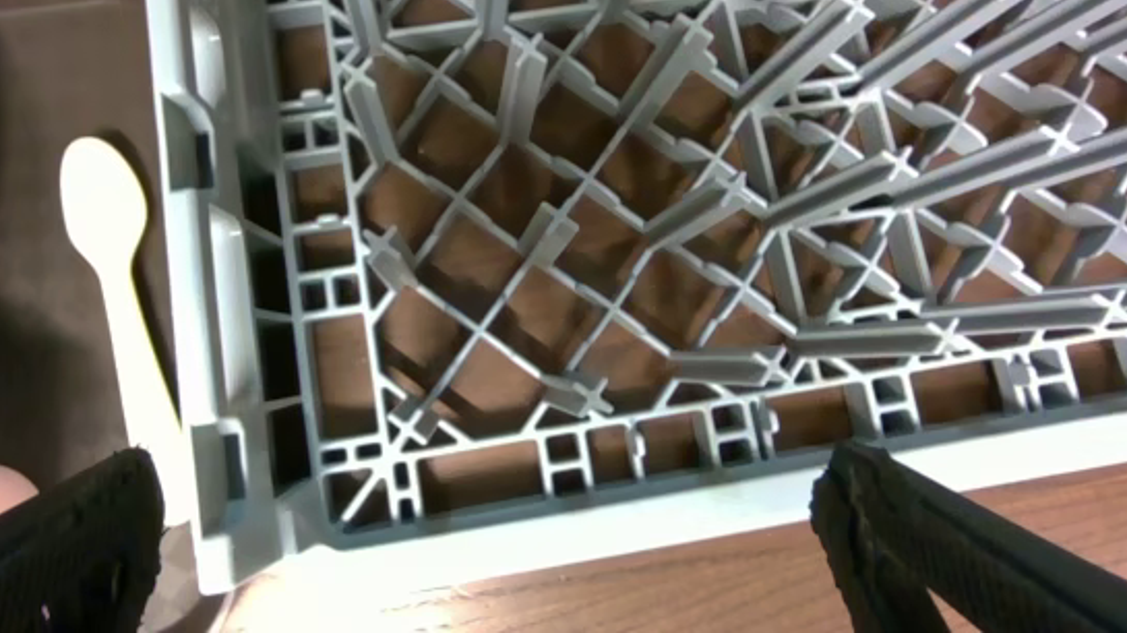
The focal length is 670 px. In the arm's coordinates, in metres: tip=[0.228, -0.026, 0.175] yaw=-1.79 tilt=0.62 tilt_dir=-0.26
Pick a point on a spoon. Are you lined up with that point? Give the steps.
Spoon: at (112, 282)
Spot straight below the gripper: (468, 428)
Error right in the picture ≈ -0.146 m
Error up in the picture ≈ 0.058 m
Picture right, in the arm's axes = (cos(yaw), sin(yaw)) = (cos(-1.79), sin(-1.79)) = (-0.217, -0.976)
Picture up, in the arm's axes = (-sin(yaw), cos(yaw)) = (0.976, -0.217)
Move = error right * picture right + error up * picture up = -0.146 * (-0.217, -0.976) + 0.058 * (0.976, -0.217) = (0.088, 0.130) m
New position = tip + move = (0.228, -0.026) + (0.088, 0.130) = (0.316, 0.104) m
Distance to move = sqrt(0.088^2 + 0.130^2) = 0.157 m
Lined up (within 0.02 m)? 0.157 >= 0.02, so no
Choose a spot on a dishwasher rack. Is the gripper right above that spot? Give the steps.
Dishwasher rack: at (650, 197)
Spot straight below the gripper: (468, 428)
Error right in the picture ≈ 0.078 m
Error up in the picture ≈ 0.098 m
Picture right, in the arm's axes = (cos(yaw), sin(yaw)) = (cos(-1.79), sin(-1.79)) = (-0.217, -0.976)
Picture up, in the arm's axes = (-sin(yaw), cos(yaw)) = (0.976, -0.217)
Move = error right * picture right + error up * picture up = 0.078 * (-0.217, -0.976) + 0.098 * (0.976, -0.217) = (0.079, -0.097) m
New position = tip + move = (0.228, -0.026) + (0.079, -0.097) = (0.307, -0.123) m
Distance to move = sqrt(0.079^2 + (-0.097)^2) = 0.125 m
Lined up (within 0.02 m)? 0.125 >= 0.02, so no
